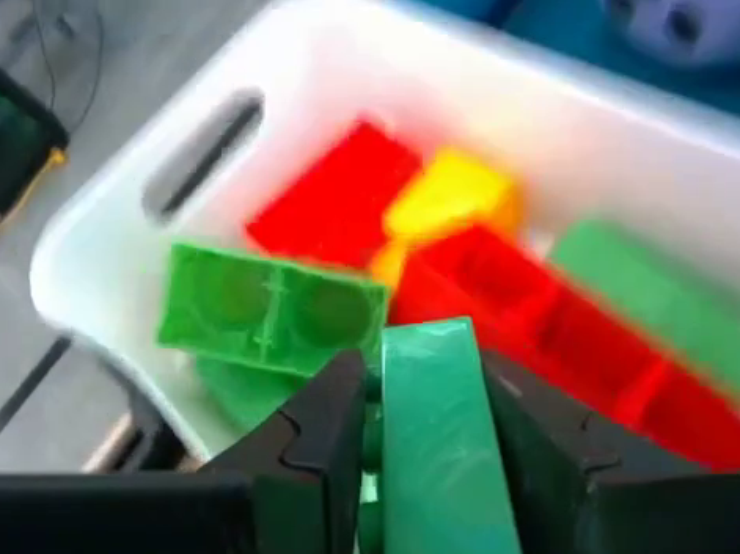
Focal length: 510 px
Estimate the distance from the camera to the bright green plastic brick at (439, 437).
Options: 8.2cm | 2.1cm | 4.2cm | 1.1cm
8.2cm
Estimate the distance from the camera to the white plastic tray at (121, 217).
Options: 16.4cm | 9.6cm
16.4cm
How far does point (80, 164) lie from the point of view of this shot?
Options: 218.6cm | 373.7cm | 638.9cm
218.6cm
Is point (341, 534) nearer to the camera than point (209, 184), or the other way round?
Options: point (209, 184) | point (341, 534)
point (341, 534)
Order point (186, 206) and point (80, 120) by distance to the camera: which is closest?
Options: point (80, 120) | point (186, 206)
point (186, 206)
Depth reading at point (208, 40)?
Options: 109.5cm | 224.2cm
224.2cm
